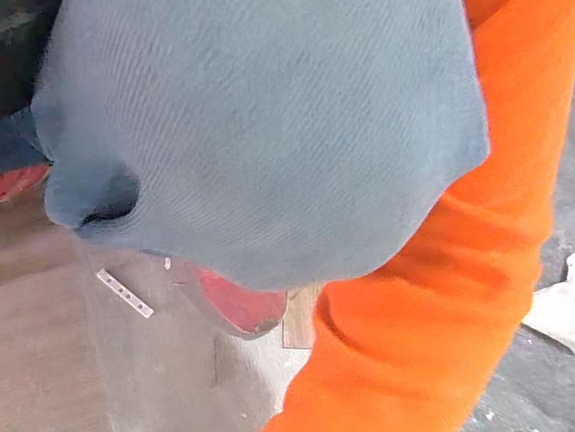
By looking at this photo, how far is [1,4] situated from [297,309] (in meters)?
0.438

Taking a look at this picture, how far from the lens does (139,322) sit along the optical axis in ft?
1.493

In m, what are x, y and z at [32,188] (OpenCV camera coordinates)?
(-0.350, -0.037, 0.518)

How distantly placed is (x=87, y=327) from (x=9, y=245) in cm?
14.9

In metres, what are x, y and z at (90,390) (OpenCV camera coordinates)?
(-0.207, 0.182, 0.410)

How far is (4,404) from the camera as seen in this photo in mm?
387

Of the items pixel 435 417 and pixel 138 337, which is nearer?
pixel 435 417

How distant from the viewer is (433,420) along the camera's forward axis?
0.207 metres

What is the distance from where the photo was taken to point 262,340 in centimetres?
46.8

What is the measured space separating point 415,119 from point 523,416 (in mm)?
464

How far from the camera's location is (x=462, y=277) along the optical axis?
0.206m

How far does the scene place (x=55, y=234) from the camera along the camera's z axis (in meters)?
0.488

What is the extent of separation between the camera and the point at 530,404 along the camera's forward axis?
47.3cm

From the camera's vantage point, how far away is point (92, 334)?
0.441 m

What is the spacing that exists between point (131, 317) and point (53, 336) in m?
0.087

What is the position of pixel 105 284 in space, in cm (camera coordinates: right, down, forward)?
(-22.0, 8.3, 47.0)

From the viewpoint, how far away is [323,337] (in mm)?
241

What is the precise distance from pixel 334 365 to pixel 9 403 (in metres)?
0.365

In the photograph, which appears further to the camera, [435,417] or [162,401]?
[162,401]

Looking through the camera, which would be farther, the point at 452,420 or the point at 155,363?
the point at 155,363

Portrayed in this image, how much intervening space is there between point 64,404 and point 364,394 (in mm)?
341
